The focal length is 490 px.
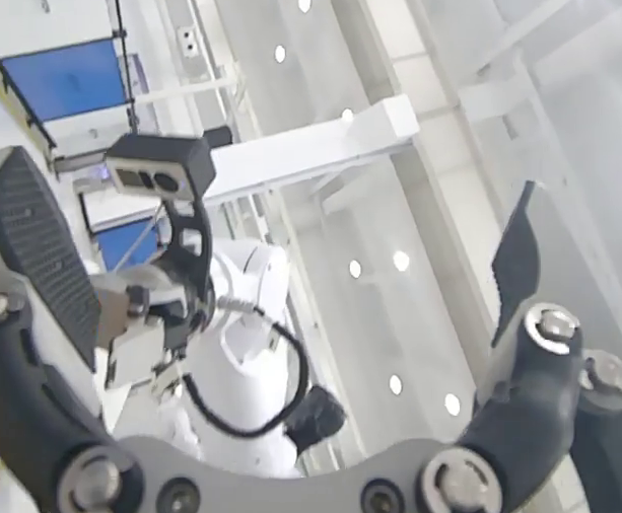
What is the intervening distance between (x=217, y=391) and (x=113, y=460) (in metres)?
0.355

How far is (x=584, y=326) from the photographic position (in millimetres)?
92

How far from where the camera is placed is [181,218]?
0.359 meters

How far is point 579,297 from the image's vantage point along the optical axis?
9.5 centimetres

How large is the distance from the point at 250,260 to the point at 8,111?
445.4cm

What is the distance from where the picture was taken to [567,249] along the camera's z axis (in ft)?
0.337

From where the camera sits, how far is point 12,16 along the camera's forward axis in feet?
9.744

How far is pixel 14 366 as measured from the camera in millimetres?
72

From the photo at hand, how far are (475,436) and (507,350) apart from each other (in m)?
0.017

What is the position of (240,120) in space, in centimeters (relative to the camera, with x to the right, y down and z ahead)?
(-99.2, -195.1, 675.1)

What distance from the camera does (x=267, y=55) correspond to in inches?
256.31

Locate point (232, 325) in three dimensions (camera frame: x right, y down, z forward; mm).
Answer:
(-62, 54, 398)

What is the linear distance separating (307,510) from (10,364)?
4.7 centimetres

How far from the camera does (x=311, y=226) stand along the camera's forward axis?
7.236 meters

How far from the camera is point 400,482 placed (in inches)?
2.64

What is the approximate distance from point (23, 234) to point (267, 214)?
721.4 cm

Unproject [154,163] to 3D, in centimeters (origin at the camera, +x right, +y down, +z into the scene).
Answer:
(-9.7, -5.7, 29.4)
